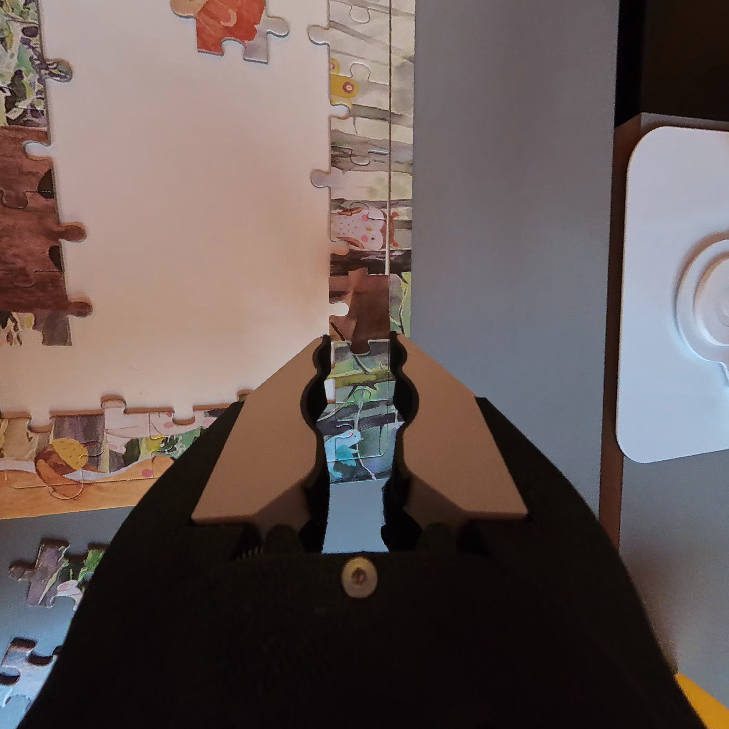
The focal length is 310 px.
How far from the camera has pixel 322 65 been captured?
0.505 feet

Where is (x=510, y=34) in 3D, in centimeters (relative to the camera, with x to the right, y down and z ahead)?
(8.2, -18.5, 17.2)

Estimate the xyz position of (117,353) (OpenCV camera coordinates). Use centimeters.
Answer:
(-12.0, -0.5, 14.8)

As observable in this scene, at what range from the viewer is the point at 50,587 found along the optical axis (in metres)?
0.15

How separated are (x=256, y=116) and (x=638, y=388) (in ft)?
0.94

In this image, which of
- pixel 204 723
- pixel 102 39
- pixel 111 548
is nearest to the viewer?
pixel 204 723

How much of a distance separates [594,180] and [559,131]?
37mm

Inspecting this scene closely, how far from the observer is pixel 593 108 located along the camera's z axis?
0.19 metres

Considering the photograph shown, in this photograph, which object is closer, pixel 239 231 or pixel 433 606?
pixel 433 606

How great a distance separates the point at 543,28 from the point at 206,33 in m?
0.18

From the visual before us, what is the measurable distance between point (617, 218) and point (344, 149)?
18.2cm

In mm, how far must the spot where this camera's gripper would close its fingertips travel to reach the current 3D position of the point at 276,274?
56

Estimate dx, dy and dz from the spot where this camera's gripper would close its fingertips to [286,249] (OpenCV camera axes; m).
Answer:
(-0.039, -0.047, 0.006)

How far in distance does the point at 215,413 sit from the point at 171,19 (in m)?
0.18

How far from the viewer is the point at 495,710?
1.49 inches

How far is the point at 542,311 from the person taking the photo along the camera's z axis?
0.638 feet

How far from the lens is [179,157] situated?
0.476 ft

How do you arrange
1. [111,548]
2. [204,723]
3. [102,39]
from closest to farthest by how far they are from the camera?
[204,723] < [111,548] < [102,39]

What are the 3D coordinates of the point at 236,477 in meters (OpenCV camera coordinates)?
(-0.030, 0.026, 0.071)

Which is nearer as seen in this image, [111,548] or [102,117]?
[111,548]

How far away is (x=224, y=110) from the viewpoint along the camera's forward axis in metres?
0.15

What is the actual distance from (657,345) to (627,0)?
0.705ft

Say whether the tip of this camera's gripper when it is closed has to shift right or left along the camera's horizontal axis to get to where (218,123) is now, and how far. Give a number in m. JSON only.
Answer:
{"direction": "left", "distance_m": 0.068}

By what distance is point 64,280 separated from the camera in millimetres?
141

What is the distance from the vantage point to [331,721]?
3.7cm

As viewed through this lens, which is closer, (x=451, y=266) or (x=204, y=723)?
(x=204, y=723)

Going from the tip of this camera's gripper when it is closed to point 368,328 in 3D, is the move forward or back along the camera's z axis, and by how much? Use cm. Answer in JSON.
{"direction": "forward", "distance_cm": 2.0}
